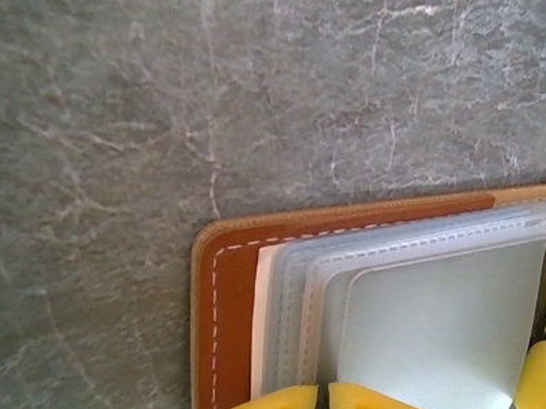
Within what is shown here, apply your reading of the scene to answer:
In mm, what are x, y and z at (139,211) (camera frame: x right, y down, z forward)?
(-18, 1, 74)

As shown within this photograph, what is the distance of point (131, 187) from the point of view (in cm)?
7.2

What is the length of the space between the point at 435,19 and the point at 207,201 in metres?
0.04

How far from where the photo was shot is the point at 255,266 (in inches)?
3.30

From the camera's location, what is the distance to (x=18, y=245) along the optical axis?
69 mm

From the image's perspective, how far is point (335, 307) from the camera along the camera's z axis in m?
0.09

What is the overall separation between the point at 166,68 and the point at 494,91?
58 mm

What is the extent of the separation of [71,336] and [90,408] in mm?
14

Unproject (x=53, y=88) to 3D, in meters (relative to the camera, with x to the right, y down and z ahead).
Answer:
(-0.025, -0.013, 0.064)

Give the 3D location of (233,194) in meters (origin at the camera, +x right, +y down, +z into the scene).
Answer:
(-0.006, -0.001, 0.079)

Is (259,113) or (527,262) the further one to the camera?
(527,262)

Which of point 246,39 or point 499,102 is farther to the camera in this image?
point 499,102

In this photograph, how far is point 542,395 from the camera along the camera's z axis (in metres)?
0.11

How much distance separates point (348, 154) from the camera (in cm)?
8.5

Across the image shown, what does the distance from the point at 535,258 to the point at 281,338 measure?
0.06 meters

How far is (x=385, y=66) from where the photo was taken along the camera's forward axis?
81 mm

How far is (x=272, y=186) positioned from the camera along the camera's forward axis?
3.21 inches

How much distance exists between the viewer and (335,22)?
75 millimetres

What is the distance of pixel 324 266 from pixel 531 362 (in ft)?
0.20

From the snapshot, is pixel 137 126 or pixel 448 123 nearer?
pixel 137 126
